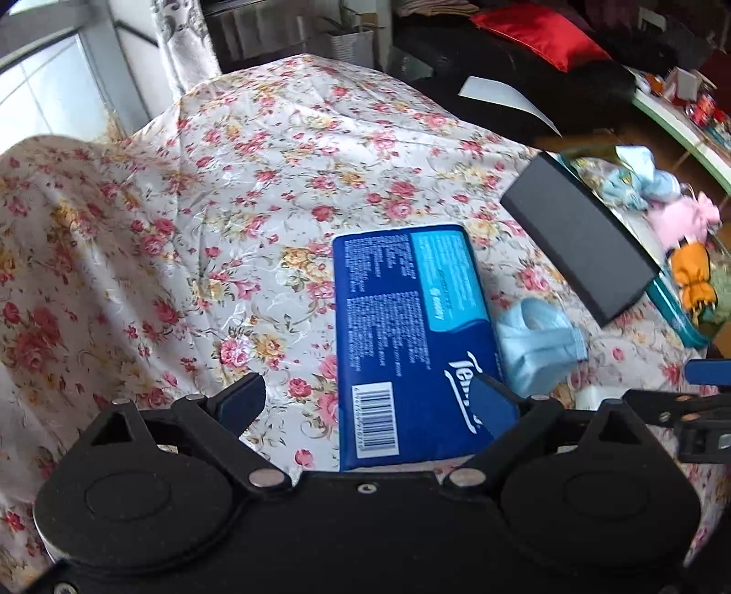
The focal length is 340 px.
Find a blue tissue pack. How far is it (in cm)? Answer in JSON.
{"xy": [415, 335], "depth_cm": 18.0}
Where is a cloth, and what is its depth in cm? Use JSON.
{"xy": [166, 265], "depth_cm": 27.8}
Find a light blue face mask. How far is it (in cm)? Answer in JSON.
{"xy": [542, 347], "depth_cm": 17.7}
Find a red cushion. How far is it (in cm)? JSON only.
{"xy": [542, 29], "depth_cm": 75.6}
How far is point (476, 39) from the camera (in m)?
0.789
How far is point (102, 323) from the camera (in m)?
0.206
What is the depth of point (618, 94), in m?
0.873
